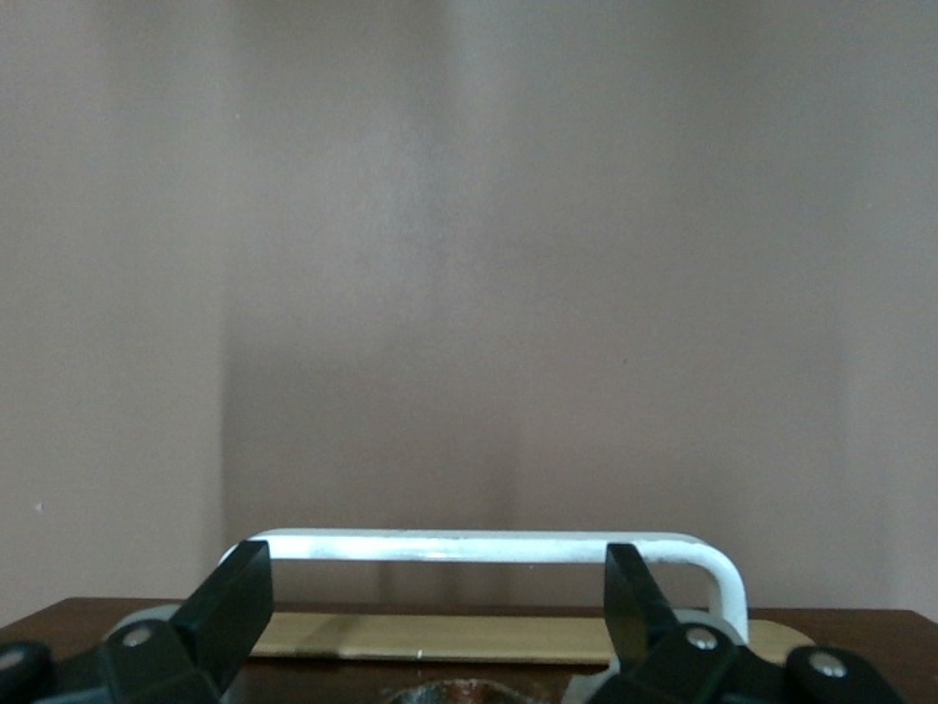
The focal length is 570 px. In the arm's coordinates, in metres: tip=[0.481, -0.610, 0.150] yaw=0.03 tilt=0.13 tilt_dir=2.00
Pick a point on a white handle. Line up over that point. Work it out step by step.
White handle: pixel (484, 549)
Spot straight below the gripper: (440, 564)
Offset right in the picture ~ 0.013 m
Offset up in the picture ~ 0.004 m
Picture right, in the arm's axes = (cos(yaw), sin(yaw)) = (cos(0.03), sin(0.03)) = (1.000, 0.030)
Picture up, in the arm's axes = (-sin(yaw), cos(yaw)) = (-0.030, 1.000)
Move = offset right * picture right + offset up * picture up = 0.013 * (1.000, 0.030) + 0.004 * (-0.030, 1.000) = (0.013, 0.004) m
Target = tip + move = (0.481, -0.610) + (0.013, 0.004) = (0.494, -0.606) m
Distance to move = sqrt(0.013**2 + 0.004**2) = 0.014 m
Lined up before moving (within 0.02 m)? 0.014 < 0.02, so yes
